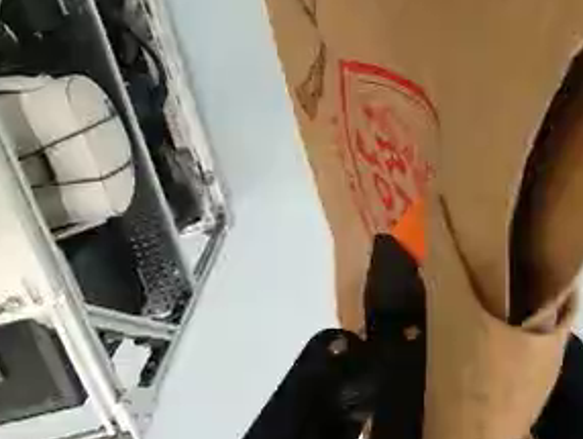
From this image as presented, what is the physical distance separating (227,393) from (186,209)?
52.8 cm

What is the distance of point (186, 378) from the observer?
4.227 ft

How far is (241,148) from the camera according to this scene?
1.042 metres

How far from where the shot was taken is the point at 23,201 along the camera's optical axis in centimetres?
50.1

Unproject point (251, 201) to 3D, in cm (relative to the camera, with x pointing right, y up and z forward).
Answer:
(-7.6, 4.1, 109.0)

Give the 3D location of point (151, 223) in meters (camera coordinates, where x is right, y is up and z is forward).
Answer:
(-0.180, 0.000, 0.764)

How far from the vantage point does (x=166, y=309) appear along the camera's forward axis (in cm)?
81.3

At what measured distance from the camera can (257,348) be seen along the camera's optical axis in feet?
4.085

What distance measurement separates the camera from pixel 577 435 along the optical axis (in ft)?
0.333

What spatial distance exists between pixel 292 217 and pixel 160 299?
35.9 cm

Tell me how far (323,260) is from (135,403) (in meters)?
0.584

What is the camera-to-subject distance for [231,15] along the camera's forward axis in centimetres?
93.0

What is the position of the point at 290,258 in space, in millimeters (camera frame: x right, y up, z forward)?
(4, -81, 1140)

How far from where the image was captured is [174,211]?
3.139ft

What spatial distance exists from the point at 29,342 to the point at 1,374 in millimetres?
49

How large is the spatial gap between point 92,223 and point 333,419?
56.4 cm

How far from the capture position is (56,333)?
0.595 m
